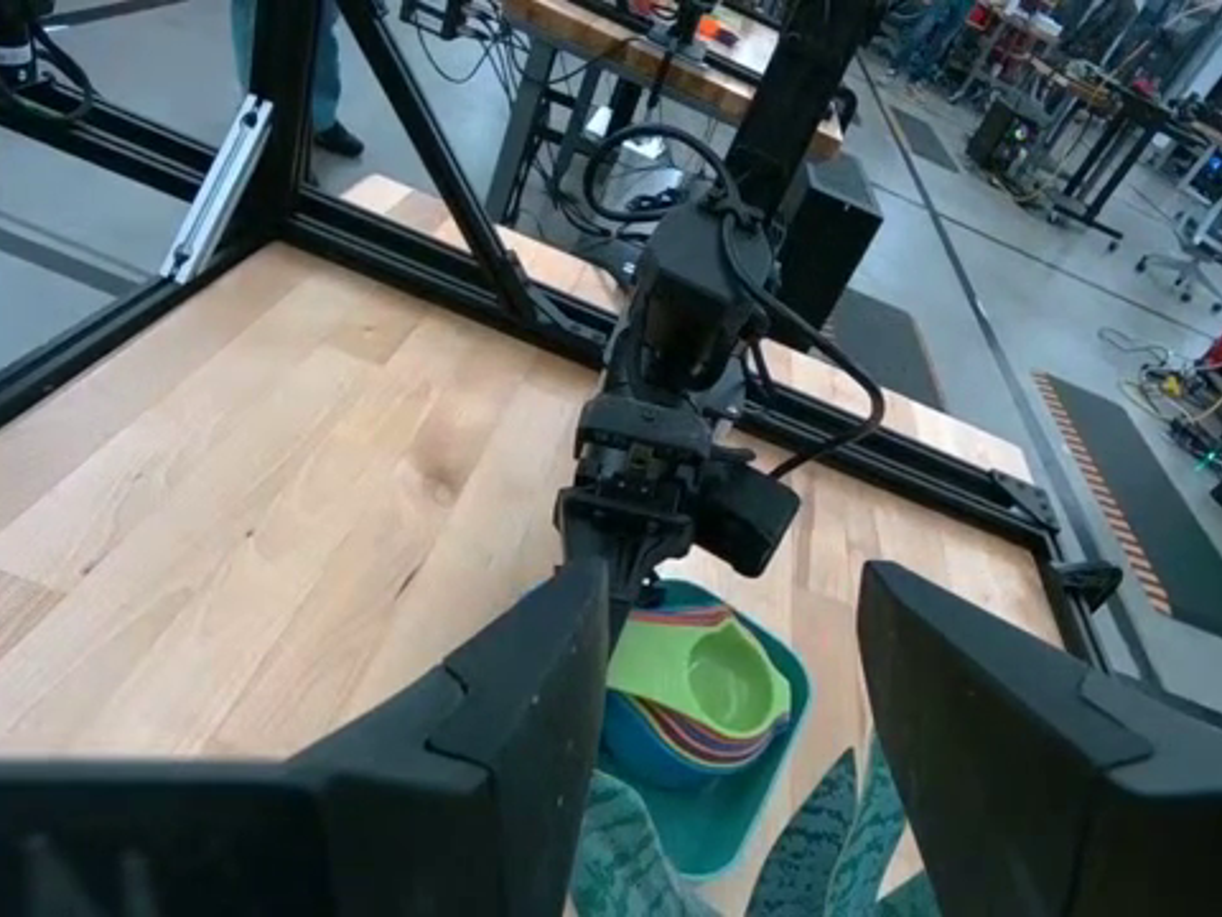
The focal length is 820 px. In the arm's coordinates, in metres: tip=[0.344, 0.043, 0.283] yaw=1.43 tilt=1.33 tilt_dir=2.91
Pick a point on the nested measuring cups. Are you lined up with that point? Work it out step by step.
Nested measuring cups: at (698, 689)
Spot straight below the gripper: below the image
Gap right in the image ≈ 0.090 m
Gap up in the image ≈ 0.176 m
Image right, in the arm's axes = (cos(yaw), sin(yaw)) = (cos(1.43), sin(1.43)) = (0.140, 0.990)
Image up, in the arm's axes = (-sin(yaw), cos(yaw)) = (-0.990, 0.140)
Move = gap right × image right + gap up × image up = 0.090 × (0.140, 0.990) + 0.176 × (-0.990, 0.140) = (-0.162, 0.114) m
Target = tip + move = (0.344, 0.043) + (-0.162, 0.114) = (0.182, 0.157) m
Length of the move = √((-0.162)² + 0.114²) = 0.198 m
Lined up (within 0.02 m)? 0.198 ≥ 0.02, so no
